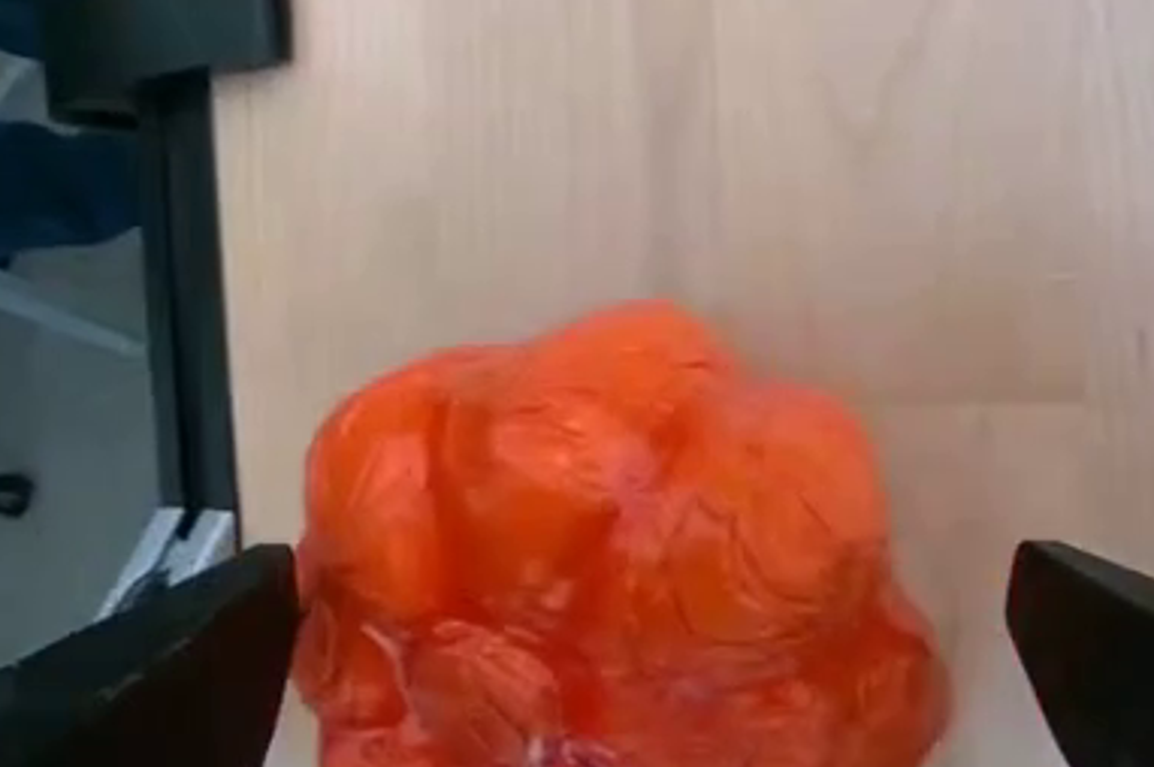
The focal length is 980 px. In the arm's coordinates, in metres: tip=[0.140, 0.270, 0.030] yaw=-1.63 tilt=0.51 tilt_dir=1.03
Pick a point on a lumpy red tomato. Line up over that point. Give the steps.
Lumpy red tomato: pixel (599, 469)
Spot straight below the gripper: (651, 579)
Error right in the image ≈ -0.002 m
Error up in the image ≈ 0.014 m
Image right, in the arm's axes = (cos(yaw), sin(yaw)) = (cos(-1.63), sin(-1.63)) = (-0.059, -0.998)
Image up, in the arm's axes = (-sin(yaw), cos(yaw)) = (0.998, -0.059)
Move = error right × image right + error up × image up = -0.002 × (-0.059, -0.998) + 0.014 × (0.998, -0.059) = (0.014, 0.001) m
New position = tip + move = (0.140, 0.270) + (0.014, 0.001) = (0.154, 0.271) m
Length of the move = √(0.014² + 0.001²) = 0.014 m
Lined up to begin with (within 0.02 m)? 0.014 < 0.02, so yes
